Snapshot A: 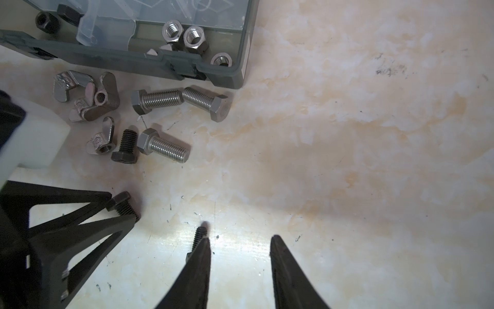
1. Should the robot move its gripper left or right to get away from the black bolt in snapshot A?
Right
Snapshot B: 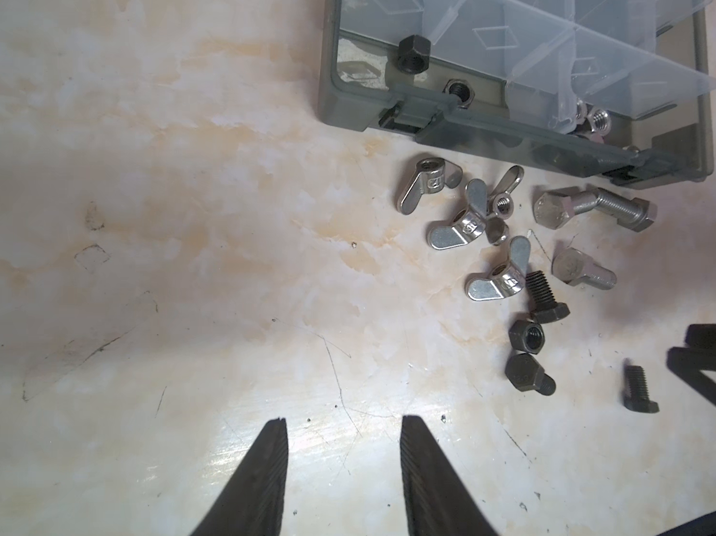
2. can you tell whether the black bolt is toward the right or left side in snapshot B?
Right
